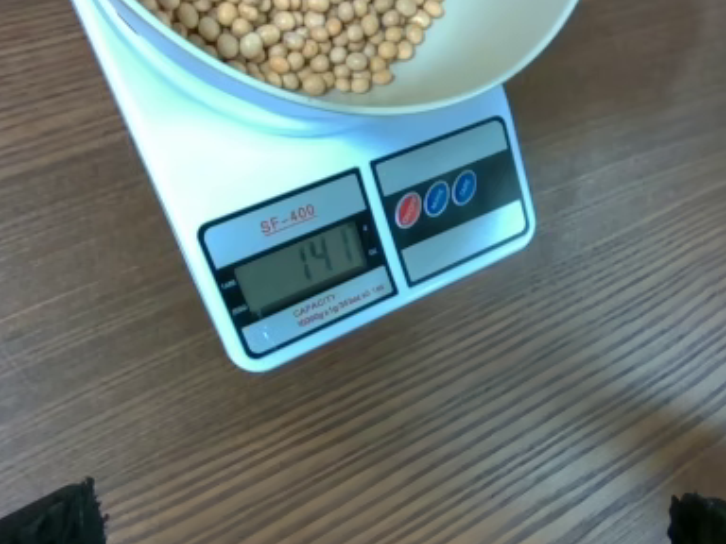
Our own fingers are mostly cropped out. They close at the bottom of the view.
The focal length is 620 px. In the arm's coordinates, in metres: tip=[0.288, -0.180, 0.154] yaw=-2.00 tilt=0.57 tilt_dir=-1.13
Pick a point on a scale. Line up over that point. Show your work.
Scale: at (331, 221)
Going straight down, the gripper lands at: (241, 375)
Error right in the image ~ 0.032 m
Error up in the image ~ 0.063 m
Image right, in the arm's axes = (cos(yaw), sin(yaw)) = (cos(-2.00), sin(-2.00)) = (-0.416, -0.909)
Image up, in the arm's axes = (-sin(yaw), cos(yaw)) = (0.909, -0.416)
Move = error right * image right + error up * image up = 0.032 * (-0.416, -0.909) + 0.063 * (0.909, -0.416) = (0.044, -0.055) m
Target = tip + move = (0.288, -0.180) + (0.044, -0.055) = (0.332, -0.235) m
Length of the move = sqrt(0.044**2 + (-0.055)**2) = 0.070 m
Already lined up (within 0.02 m)? 0.070 >= 0.02, so no
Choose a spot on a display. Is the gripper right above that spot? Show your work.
Display: at (290, 274)
Going straight down, the gripper lands at: (241, 375)
Error right in the image ~ 0.016 m
Error up in the image ~ 0.042 m
Image right, in the arm's axes = (cos(yaw), sin(yaw)) = (cos(-2.00), sin(-2.00)) = (-0.416, -0.909)
Image up, in the arm's axes = (-sin(yaw), cos(yaw)) = (0.909, -0.416)
Move = error right * image right + error up * image up = 0.016 * (-0.416, -0.909) + 0.042 * (0.909, -0.416) = (0.032, -0.032) m
Target = tip + move = (0.288, -0.180) + (0.032, -0.032) = (0.320, -0.212) m
Length of the move = sqrt(0.032**2 + (-0.032)**2) = 0.045 m
Lined up (within 0.02 m)? 0.045 >= 0.02, so no
